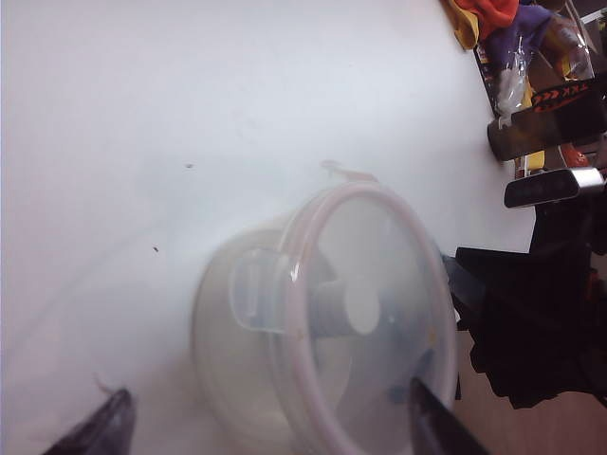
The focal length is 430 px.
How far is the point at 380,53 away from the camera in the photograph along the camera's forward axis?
18.89 inches

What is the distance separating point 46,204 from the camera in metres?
0.195

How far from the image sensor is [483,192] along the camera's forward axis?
0.639 m

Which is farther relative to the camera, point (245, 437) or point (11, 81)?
point (245, 437)

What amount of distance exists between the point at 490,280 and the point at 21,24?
0.303m

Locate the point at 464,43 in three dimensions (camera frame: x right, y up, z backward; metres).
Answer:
(0.247, 0.301, -0.702)

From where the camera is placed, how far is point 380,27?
493 mm

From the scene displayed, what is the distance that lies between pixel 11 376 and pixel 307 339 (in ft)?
0.392

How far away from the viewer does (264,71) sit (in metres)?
0.325

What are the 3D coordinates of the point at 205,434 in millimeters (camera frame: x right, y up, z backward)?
(-56, -109, -229)

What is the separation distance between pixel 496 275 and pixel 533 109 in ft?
1.543

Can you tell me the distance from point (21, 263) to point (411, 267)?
20.8 cm

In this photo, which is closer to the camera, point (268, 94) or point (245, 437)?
point (245, 437)

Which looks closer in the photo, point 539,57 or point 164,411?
point 164,411

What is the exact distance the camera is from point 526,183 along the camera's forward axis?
355 millimetres

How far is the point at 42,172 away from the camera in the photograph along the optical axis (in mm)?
196

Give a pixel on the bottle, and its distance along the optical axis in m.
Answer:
(351, 307), 0.238 m

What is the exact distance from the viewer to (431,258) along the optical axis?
0.915 feet
